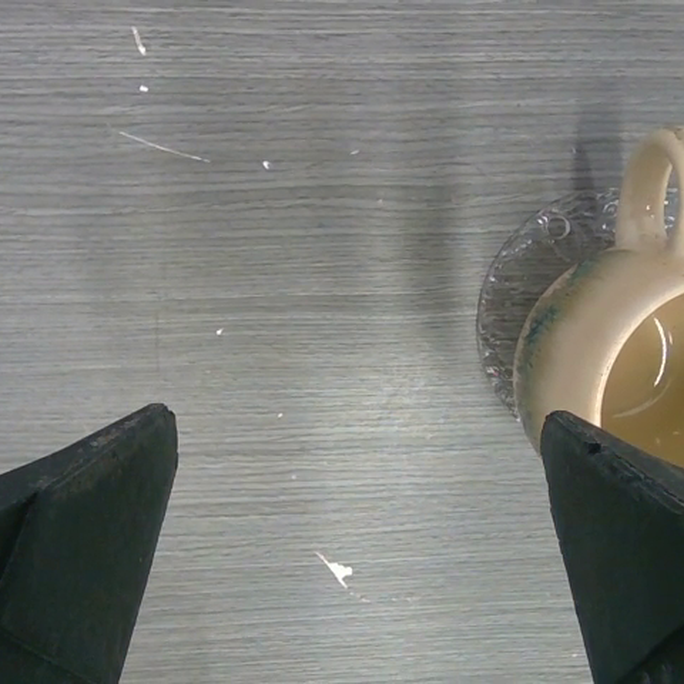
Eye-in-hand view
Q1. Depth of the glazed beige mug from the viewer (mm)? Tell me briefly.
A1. From where the picture was taken, the glazed beige mug is about 262 millimeters away.

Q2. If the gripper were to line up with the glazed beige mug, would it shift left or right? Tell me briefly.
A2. Aligning the TCP with the glazed beige mug requires a shift to the right.

